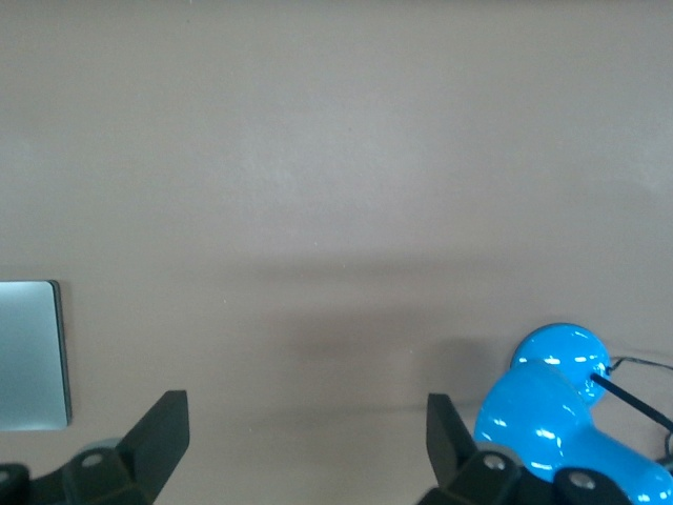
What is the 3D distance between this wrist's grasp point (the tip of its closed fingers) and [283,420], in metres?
0.46

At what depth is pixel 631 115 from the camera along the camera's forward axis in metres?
0.54

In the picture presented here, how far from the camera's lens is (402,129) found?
0.54m

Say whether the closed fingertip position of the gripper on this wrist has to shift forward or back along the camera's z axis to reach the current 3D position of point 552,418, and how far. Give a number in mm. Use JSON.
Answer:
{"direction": "forward", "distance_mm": 172}

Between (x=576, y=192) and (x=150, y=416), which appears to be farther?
(x=576, y=192)

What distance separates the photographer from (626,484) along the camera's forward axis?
0.28 metres

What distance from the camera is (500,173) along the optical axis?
544 millimetres

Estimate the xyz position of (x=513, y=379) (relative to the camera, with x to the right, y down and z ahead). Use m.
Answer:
(0.155, 0.111, 0.359)

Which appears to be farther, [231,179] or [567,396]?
[231,179]

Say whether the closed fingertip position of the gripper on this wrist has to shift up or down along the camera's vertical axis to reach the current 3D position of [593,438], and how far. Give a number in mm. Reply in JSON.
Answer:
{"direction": "down", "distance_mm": 85}

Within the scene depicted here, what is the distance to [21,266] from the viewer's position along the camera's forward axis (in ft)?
1.80

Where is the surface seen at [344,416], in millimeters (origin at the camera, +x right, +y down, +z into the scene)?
(7, 231, 579)

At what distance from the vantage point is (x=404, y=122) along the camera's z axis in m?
0.54

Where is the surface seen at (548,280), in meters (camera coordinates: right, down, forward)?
(0.290, 0.036, 0.562)

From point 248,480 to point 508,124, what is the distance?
61.7 centimetres

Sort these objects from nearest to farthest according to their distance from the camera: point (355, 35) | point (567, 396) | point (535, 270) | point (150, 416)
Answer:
point (150, 416) → point (567, 396) → point (355, 35) → point (535, 270)

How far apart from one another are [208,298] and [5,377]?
0.30m

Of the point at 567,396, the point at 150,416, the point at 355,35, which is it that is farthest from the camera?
the point at 355,35

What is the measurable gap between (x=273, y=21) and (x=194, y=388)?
506 millimetres

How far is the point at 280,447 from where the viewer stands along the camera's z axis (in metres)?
0.58

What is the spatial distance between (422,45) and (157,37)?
0.34 meters

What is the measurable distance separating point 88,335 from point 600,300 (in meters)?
0.72

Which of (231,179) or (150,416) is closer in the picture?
(150,416)

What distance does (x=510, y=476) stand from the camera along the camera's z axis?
0.10m

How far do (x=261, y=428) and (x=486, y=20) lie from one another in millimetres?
632

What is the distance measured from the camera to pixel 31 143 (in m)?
0.53

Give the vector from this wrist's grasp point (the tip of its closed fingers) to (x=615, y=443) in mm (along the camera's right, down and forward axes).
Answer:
(222, 85, 144)
